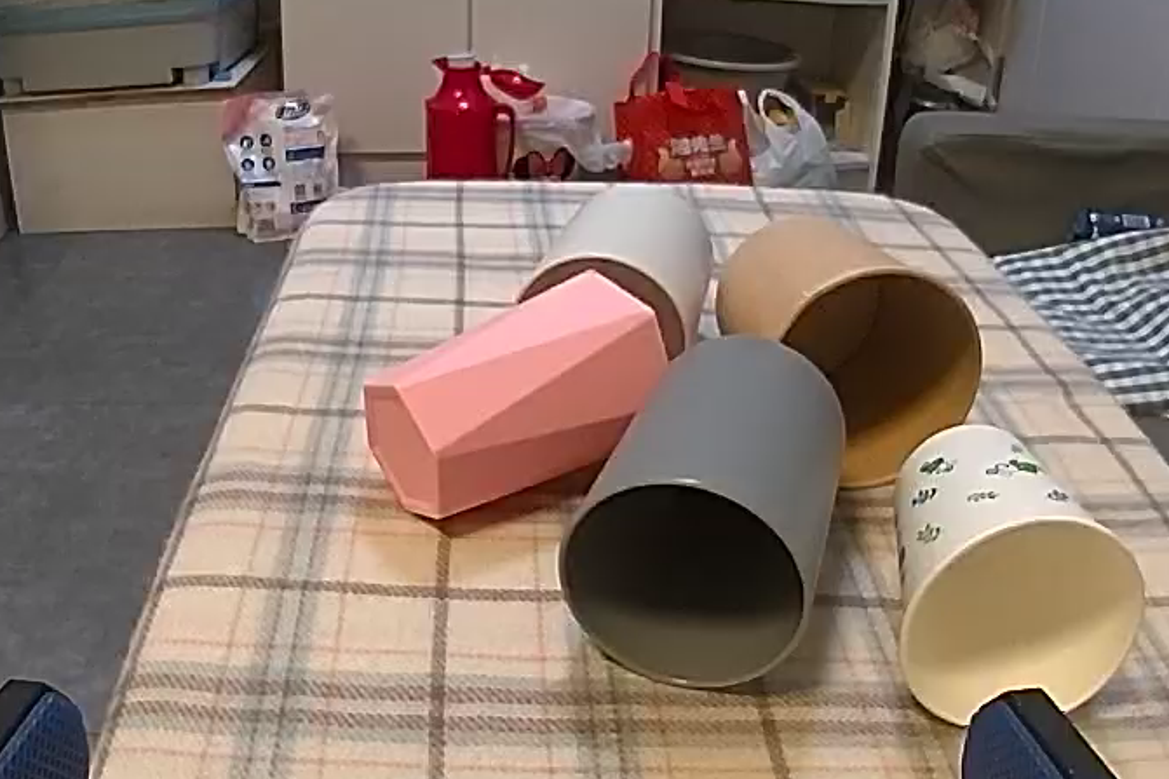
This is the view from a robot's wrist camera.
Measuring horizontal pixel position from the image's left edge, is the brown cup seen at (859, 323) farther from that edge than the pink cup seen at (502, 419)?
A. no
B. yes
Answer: B
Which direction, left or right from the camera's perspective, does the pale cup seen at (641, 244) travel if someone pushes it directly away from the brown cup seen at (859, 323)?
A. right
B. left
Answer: B
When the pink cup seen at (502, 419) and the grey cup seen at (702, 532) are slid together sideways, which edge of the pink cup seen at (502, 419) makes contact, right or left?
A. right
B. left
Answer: A
